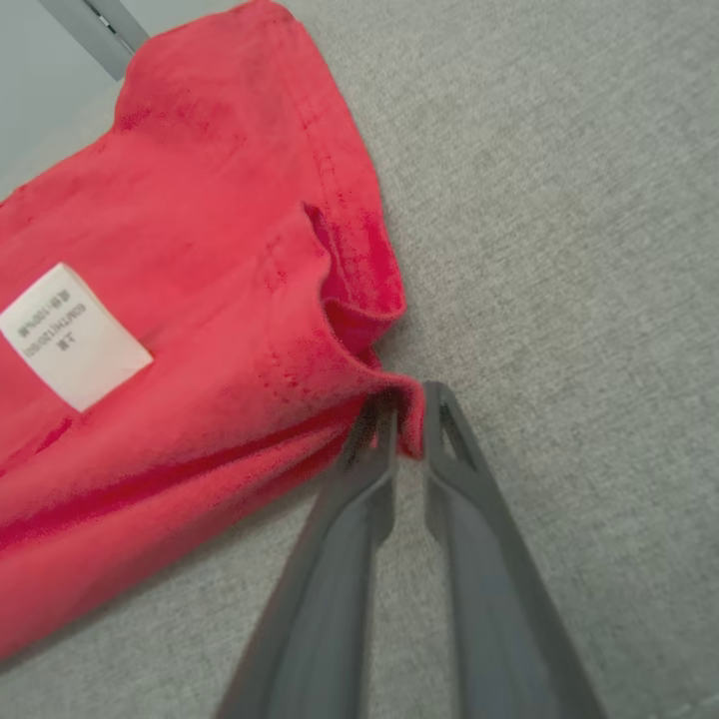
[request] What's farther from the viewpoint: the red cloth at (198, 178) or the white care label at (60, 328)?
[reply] I'd go with the red cloth.
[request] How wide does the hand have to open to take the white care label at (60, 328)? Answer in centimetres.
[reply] Around 3.1 centimetres, I'd say.
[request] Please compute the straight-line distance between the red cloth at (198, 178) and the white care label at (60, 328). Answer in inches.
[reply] About 3.1 inches, straight-line.
